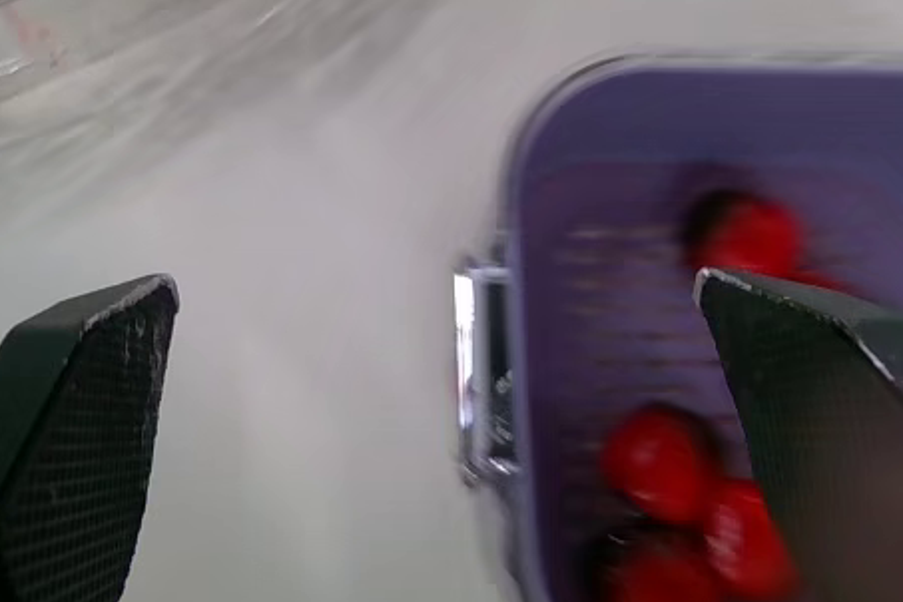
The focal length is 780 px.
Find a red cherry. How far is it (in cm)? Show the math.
Location: (658, 461)
Endpoints: (644, 511), (678, 409)
Size in pixels = sqrt((678 - 644)^2 + (511 - 409)^2) = 108 px
True size: about 2.8 cm
Depth = focal length * true size / size in pixels = 780 * 2.8 / 108 = 20.2 cm
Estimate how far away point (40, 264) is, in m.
0.245
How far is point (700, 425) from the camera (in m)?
0.204
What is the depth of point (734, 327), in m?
0.095
